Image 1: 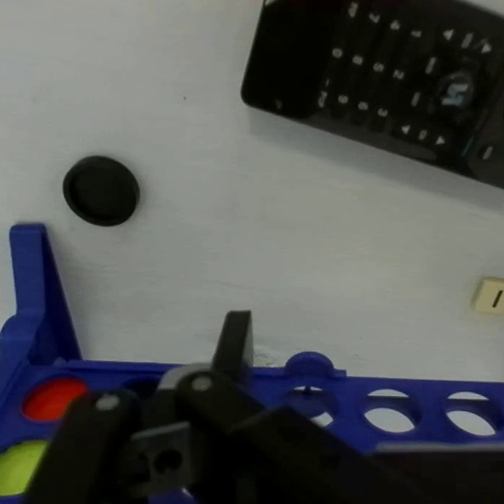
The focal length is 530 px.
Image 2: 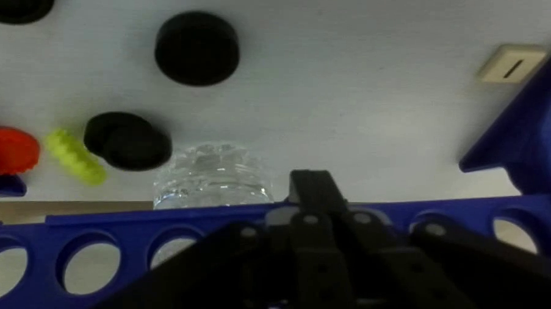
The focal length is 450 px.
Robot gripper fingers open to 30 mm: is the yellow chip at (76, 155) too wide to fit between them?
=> No.
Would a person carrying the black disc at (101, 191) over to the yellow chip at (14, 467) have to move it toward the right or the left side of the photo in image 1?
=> left
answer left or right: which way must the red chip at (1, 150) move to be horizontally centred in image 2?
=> right
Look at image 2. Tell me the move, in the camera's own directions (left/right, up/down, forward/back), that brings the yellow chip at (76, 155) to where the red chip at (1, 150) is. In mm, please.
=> left by 31, up by 3 and back by 12
